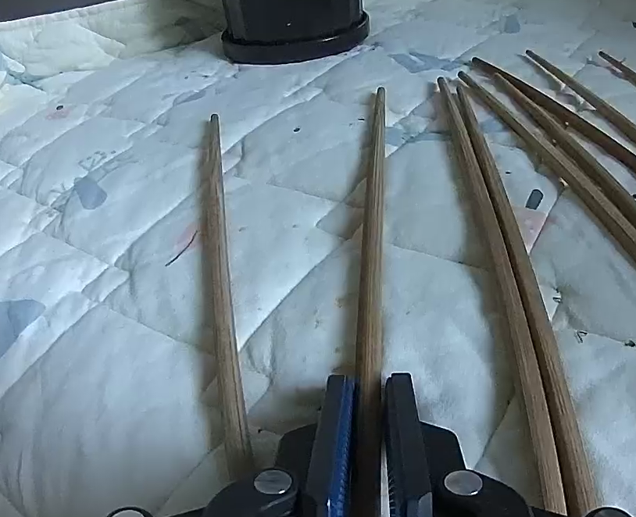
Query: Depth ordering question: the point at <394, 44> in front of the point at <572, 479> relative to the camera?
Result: No.
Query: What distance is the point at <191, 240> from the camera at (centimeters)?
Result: Approximately 18.6cm.
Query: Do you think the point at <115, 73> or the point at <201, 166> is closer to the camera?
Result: The point at <201, 166>.
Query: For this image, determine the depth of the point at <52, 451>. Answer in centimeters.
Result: Approximately 12.4cm.
